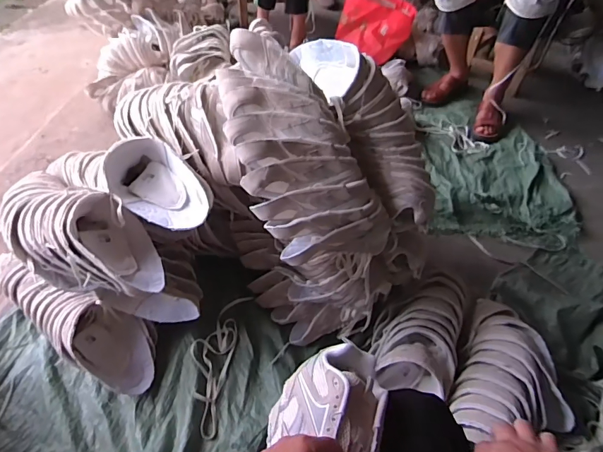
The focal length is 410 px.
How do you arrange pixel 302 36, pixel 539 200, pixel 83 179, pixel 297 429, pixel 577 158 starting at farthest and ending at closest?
pixel 302 36, pixel 577 158, pixel 539 200, pixel 83 179, pixel 297 429

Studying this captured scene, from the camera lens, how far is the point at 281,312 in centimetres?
102.3

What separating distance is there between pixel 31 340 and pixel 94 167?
46.4 cm

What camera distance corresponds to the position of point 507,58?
1557 mm

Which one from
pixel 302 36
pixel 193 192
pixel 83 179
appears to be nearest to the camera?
pixel 193 192

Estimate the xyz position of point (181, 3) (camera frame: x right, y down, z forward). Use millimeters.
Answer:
(-505, -935, 1700)

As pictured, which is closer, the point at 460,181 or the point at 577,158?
the point at 460,181

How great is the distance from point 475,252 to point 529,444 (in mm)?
925

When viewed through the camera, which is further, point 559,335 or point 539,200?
point 539,200

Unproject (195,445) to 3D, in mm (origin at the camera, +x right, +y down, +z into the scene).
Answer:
(-221, 459, 847)

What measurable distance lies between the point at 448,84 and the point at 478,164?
0.500 meters

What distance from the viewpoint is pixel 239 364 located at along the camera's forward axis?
0.979m

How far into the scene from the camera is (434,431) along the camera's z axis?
0.534 metres

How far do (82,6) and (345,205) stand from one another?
146.3 cm

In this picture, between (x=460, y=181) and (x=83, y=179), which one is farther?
(x=460, y=181)

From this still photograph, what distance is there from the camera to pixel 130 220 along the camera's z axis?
2.677 ft

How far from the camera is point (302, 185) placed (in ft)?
2.435

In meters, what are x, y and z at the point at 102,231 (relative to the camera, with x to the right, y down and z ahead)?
(-0.385, 0.010, 0.785)

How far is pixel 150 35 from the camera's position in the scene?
1.548 metres

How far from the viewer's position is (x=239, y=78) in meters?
0.755

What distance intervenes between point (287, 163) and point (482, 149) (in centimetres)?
120.9

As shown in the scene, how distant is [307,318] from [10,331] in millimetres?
728

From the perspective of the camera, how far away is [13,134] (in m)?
1.598
